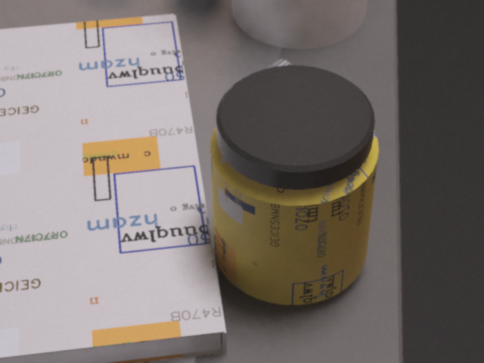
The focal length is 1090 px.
Give the range difference of point <475, 276> relative to point <119, 190>. In centimeters, please. Number only.
Answer:
89.1
What is the distance between the camera and the jar near <293, 183> in centimeters? Number only.
Answer:
47.7
What's the distance to point <4, 175> from the camera position in centimeters? Number only.
Answer:
58.1
Checking: how far is point <134, 266> from my camera right now in centimeters? Number only.
Answer:
53.6
how far the jar near <293, 183> from point <475, 276>
In centimeters, please. Number only.
Answer:
103.7
Depth estimate for point <88, 50>, please. In centimeters, please. Number only.
Answer:
65.6
